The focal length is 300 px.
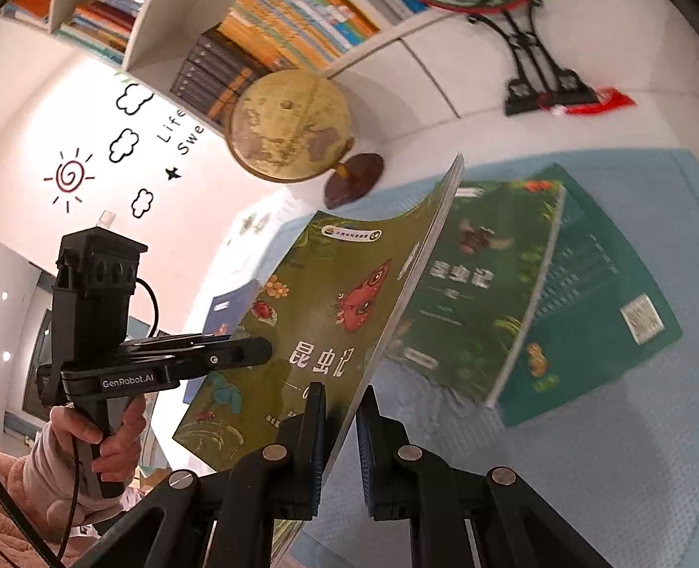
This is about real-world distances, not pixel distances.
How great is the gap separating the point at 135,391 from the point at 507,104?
549 mm

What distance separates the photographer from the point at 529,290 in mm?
233

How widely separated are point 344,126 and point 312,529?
0.54 m

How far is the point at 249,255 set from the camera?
28.59 inches

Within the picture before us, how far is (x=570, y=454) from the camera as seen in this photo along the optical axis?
0.482 ft

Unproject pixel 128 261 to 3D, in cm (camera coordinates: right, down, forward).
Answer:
(-17.5, -2.2, 19.5)

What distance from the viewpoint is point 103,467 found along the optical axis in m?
0.14

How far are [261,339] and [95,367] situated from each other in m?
0.11

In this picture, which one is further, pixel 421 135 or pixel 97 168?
pixel 97 168

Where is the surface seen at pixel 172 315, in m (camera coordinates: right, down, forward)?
(-1.029, 0.161, 1.553)

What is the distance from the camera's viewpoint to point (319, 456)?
78mm

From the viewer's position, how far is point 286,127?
1.245 ft

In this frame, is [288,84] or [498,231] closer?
[498,231]

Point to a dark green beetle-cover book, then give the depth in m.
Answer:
[476, 307], 0.261 m

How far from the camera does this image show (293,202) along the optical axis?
0.71m

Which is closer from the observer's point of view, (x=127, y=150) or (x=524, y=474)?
(x=524, y=474)

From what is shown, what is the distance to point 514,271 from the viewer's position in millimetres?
252

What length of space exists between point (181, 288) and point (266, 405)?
1705 millimetres
